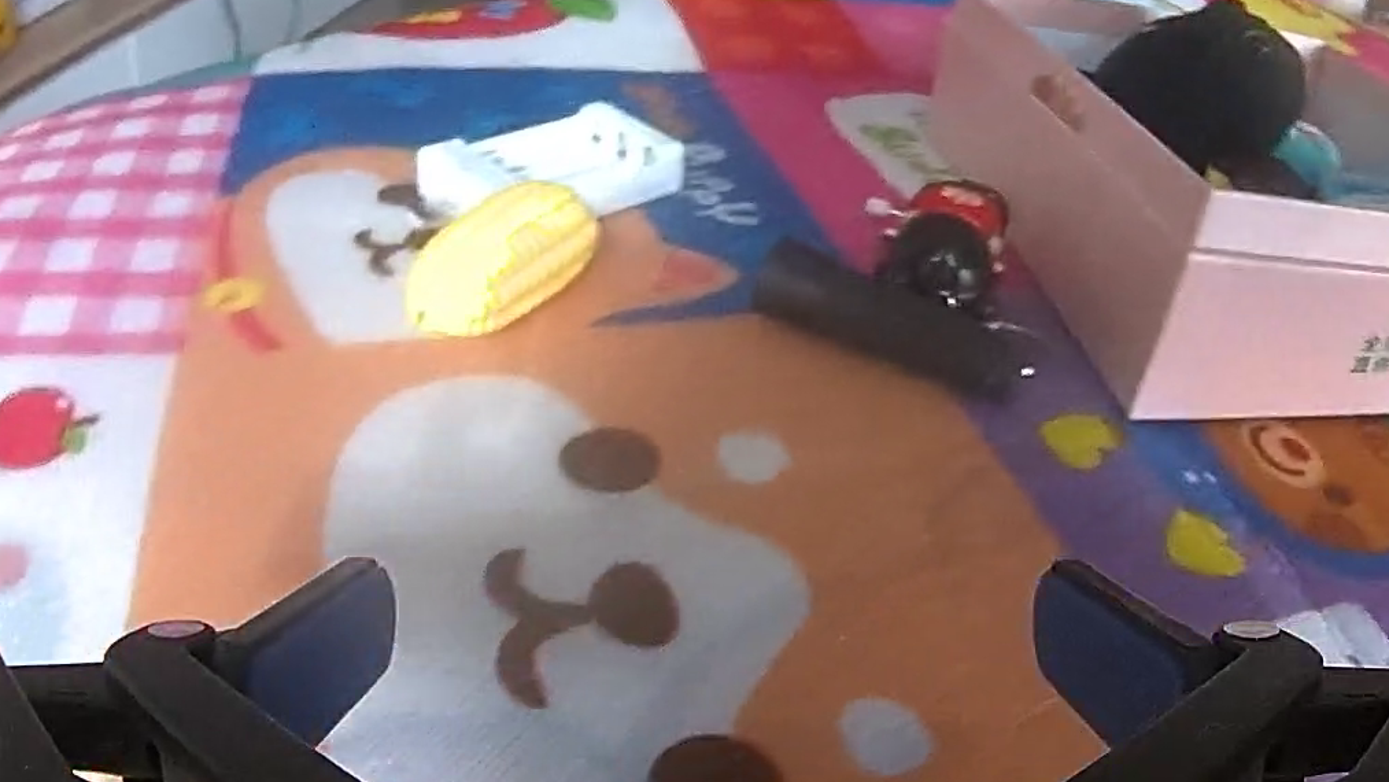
Along the camera's viewing axis, the pink box is 232 mm out.
Along the camera's viewing axis, the black plush toy at pixel (1212,80) is 330 mm out.
Along the camera's viewing axis, the yellow corn toy at pixel (527,240) is 258 mm out.
Width-wise, the yellow corn toy at pixel (527,240) comes in at 30 mm.
A straight line from the black plush toy at pixel (1212,80) to the pink box at pixel (1212,302) would be 140 mm long.
